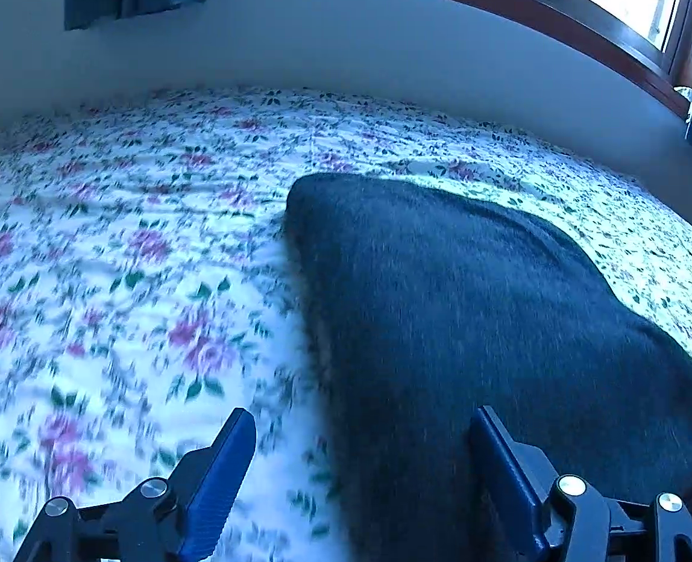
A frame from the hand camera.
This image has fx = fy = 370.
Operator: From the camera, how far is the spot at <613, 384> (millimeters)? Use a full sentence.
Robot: The spot at <613, 384> lies at roughly 148 millimeters from the camera.
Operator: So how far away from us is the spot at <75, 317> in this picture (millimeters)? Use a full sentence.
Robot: The spot at <75, 317> appears at a camera distance of 182 millimeters.
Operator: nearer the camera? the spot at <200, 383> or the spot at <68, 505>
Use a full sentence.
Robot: Measured from the camera, the closer of the spot at <200, 383> and the spot at <68, 505> is the spot at <68, 505>.
